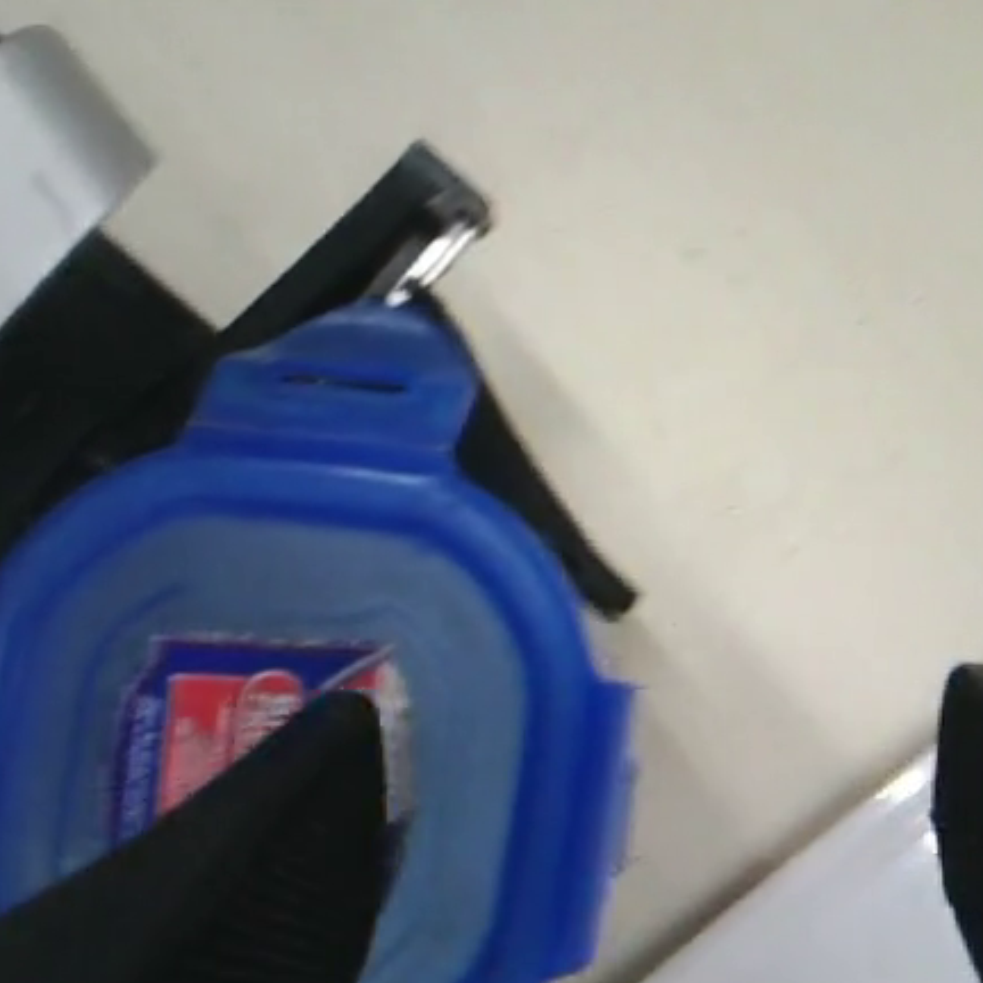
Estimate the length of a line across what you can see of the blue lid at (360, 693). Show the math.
Real span ≈ 8.4 cm
Endpoints: (5, 563), (626, 791)
Apparent span = √((626 − 5)² + (791 − 563)²) = 662 px
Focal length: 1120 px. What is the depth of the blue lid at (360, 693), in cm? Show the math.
Depth = focal length × real span / apparent span = 1120 × 8.4 / 662 = 14.2 cm
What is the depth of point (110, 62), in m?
0.344
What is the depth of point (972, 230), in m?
0.327
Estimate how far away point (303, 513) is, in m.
0.142
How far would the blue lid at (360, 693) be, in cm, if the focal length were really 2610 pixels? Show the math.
Depth = focal length × real span / apparent span = 2610 × 8.4 / 662 = 33.1 cm
